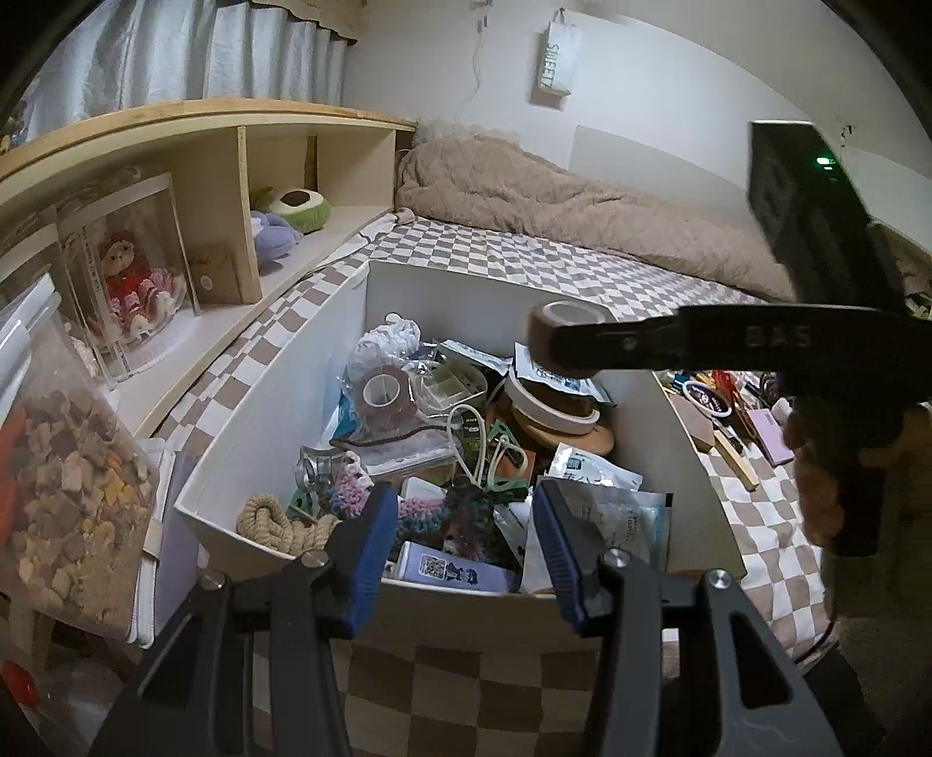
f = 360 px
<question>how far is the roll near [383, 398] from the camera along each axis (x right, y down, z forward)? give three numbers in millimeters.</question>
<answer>[-58, -1, 261]</answer>
